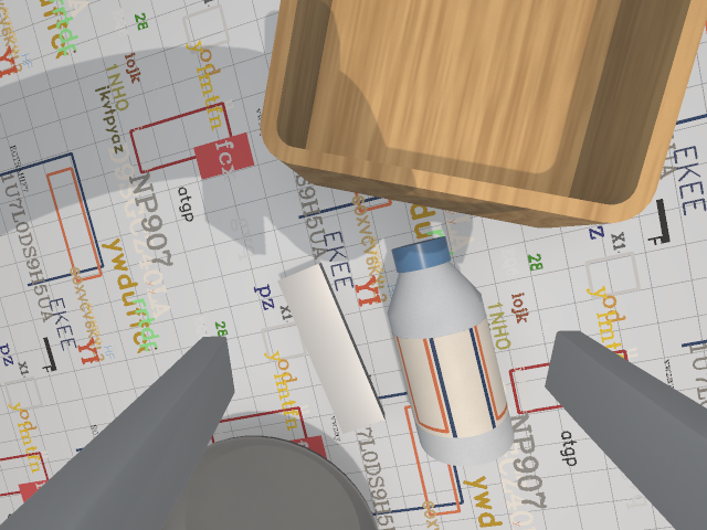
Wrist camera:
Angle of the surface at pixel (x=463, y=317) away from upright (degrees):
67
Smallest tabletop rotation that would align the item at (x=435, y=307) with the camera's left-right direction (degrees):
76
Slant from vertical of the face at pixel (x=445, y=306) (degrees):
60
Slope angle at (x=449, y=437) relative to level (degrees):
23
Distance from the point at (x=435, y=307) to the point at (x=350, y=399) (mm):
93
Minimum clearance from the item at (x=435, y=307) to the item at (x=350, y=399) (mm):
23
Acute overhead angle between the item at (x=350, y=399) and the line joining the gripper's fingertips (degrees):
68
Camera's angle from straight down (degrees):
7
